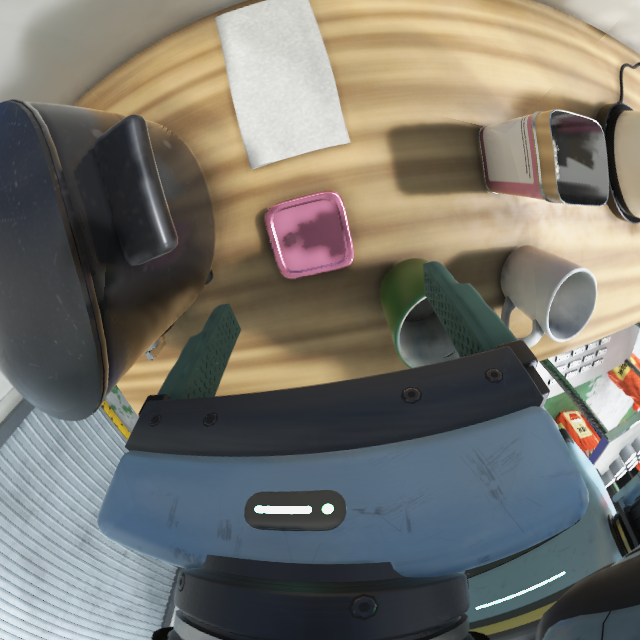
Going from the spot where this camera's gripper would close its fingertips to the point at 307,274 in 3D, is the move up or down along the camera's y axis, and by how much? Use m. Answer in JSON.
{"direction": "up", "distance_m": 0.032}

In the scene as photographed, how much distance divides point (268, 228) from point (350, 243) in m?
0.079

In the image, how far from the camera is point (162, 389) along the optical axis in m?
0.100

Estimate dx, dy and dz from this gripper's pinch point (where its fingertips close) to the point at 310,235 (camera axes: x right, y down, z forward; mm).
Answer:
(-12, -67, 99)

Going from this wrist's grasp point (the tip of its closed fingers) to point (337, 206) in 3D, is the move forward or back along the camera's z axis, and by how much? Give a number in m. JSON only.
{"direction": "forward", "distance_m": 0.085}

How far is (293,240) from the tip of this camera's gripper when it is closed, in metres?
0.123

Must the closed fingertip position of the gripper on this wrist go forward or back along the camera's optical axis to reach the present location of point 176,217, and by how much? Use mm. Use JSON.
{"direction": "forward", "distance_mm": 20}

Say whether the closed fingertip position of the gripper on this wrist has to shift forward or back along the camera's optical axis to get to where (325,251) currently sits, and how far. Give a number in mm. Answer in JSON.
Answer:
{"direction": "forward", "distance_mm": 105}

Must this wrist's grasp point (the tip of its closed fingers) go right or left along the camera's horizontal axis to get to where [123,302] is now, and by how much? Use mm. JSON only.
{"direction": "left", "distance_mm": 112}

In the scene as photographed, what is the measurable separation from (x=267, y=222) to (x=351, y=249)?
8.4cm

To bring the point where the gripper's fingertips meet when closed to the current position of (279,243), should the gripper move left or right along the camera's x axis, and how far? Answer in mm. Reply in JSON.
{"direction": "left", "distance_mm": 42}

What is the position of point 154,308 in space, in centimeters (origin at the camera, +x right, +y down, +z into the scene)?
(-11.2, -0.8, 16.4)

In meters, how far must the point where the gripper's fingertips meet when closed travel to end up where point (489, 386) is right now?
0.109

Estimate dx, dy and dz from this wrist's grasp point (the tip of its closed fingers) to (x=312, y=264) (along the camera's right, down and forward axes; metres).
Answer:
(-0.011, -0.042, 0.112)

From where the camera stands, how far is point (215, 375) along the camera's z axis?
125 mm

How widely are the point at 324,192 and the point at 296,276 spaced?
3.40 inches

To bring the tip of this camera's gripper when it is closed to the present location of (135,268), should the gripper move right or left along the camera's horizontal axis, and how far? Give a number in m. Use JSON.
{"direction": "left", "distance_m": 0.109}

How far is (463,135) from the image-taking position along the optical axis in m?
0.208

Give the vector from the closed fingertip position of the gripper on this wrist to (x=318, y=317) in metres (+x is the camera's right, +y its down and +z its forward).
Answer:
(-0.005, 0.010, 0.157)

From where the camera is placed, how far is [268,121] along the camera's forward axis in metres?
0.213
